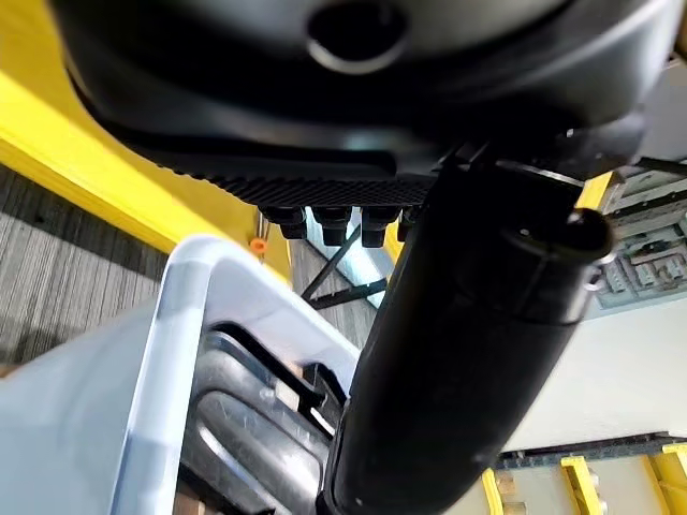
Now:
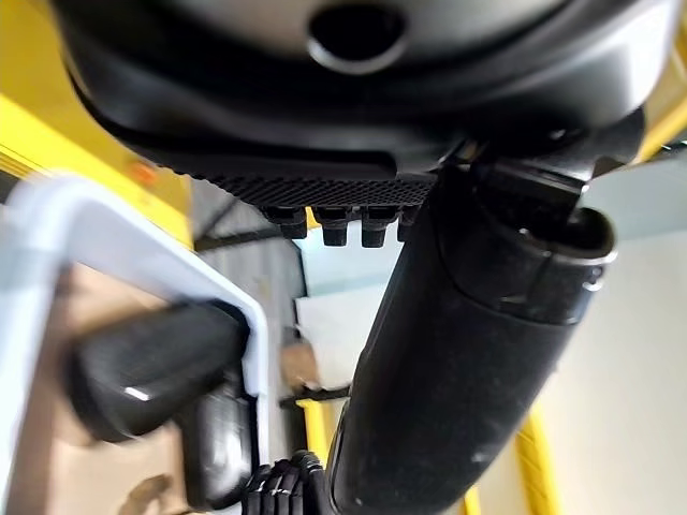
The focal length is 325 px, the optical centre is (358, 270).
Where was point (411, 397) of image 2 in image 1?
on the gripper
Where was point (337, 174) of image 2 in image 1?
on the gripper
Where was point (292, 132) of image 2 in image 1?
on the gripper
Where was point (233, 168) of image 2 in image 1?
on the gripper
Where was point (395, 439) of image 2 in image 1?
on the gripper
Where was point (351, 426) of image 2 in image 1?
on the gripper
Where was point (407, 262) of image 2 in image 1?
on the gripper
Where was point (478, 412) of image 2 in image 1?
on the gripper
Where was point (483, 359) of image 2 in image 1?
on the gripper
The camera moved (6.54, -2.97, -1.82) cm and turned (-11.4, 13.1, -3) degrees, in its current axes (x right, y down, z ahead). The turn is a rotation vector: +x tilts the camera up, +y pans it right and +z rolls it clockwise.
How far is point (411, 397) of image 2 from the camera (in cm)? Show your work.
Same point in image 1: it moves with the camera, so can't triangulate
Depth: about 7.6 cm
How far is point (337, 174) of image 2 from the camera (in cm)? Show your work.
Same point in image 1: it moves with the camera, so can't triangulate
Depth: about 6.1 cm
